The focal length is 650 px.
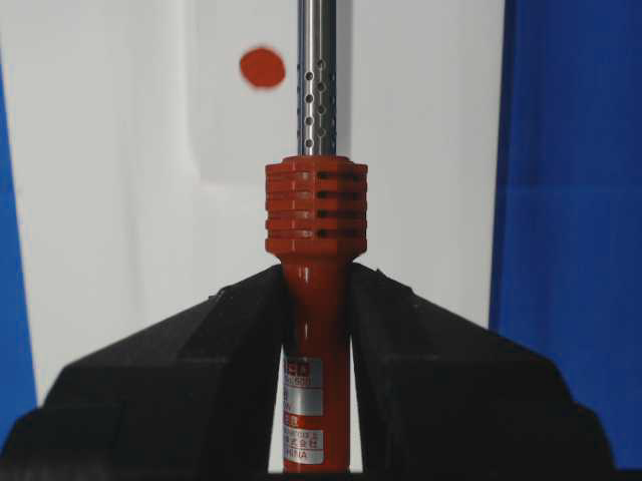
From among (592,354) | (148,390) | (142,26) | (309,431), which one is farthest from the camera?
(592,354)

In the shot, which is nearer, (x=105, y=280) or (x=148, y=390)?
(x=148, y=390)

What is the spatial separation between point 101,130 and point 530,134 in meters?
0.199

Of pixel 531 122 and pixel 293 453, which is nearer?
pixel 293 453

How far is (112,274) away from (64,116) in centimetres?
7.5

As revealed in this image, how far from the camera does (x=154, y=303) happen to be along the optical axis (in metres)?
0.313

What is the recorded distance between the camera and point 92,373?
78 millimetres

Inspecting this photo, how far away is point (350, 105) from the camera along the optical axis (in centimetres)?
30.0

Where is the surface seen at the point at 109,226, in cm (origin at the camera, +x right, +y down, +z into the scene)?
(-9.6, -1.1, 30.3)

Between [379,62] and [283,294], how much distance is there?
0.179 metres

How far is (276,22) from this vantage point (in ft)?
0.944

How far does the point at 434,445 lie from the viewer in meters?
0.070

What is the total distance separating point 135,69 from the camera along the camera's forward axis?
288 millimetres

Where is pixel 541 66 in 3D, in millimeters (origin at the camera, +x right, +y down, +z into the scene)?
(105, -86, 305)

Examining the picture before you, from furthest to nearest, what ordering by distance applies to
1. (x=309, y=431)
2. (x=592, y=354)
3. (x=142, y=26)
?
(x=592, y=354) → (x=142, y=26) → (x=309, y=431)

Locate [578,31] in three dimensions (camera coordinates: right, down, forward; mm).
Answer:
(121, -102, 302)

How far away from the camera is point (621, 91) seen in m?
0.310

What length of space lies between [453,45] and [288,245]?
190 millimetres

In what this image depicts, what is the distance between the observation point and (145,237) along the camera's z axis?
305 mm

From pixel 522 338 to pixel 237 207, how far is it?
16.1 cm

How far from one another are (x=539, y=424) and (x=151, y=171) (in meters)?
0.254

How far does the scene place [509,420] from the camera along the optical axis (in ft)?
0.239
